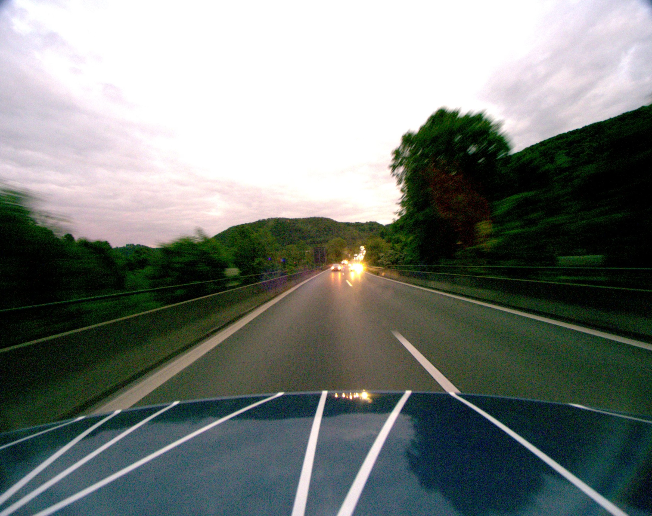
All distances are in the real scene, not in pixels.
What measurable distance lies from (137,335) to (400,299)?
9236 mm

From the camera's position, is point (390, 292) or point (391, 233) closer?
point (390, 292)

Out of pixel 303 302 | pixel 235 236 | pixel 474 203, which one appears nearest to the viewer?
pixel 303 302

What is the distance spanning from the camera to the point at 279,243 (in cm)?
6494

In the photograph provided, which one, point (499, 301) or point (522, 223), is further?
point (522, 223)

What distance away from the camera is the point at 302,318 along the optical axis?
774 cm

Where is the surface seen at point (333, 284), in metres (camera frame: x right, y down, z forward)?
(0.53, 2.07, 19.38)

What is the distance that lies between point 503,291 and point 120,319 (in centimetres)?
1562

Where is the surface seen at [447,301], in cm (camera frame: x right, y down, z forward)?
(480, 171, 972)

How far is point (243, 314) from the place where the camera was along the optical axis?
306 inches

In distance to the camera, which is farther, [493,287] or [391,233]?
[391,233]

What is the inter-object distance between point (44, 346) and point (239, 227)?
64.5 m

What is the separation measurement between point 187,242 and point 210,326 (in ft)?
44.0

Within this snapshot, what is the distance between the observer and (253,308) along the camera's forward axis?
8769 mm

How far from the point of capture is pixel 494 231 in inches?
496

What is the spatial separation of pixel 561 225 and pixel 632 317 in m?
8.16

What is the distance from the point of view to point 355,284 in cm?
1842

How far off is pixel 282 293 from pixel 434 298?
7746mm

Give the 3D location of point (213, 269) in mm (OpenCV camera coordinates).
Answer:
(-7698, 776, 16866)

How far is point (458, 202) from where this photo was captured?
2230 cm

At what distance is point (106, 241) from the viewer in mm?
32123

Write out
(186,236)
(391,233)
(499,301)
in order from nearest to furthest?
(499,301) < (186,236) < (391,233)

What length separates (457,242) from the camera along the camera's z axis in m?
25.0
